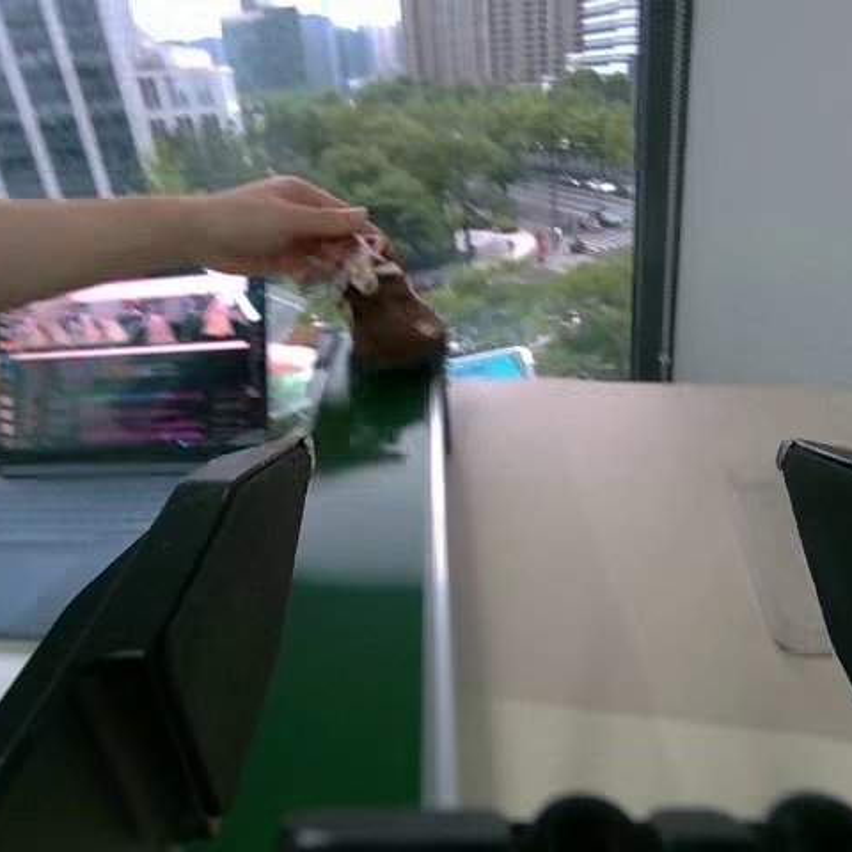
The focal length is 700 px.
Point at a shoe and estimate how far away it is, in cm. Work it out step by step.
Pixel: (398, 332)
Edge pixels: (373, 235), (406, 367)
Size in the image = √((406 - 373)² + (367 - 235)²) = 136 px
Physical size ≈ 10.8 cm
Distance = focal length · physical size / size in the image = 700 · 10.8 / 136 = 55.6 cm
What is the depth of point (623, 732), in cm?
31.1
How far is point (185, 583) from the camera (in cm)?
6.5
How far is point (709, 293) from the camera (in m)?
0.862
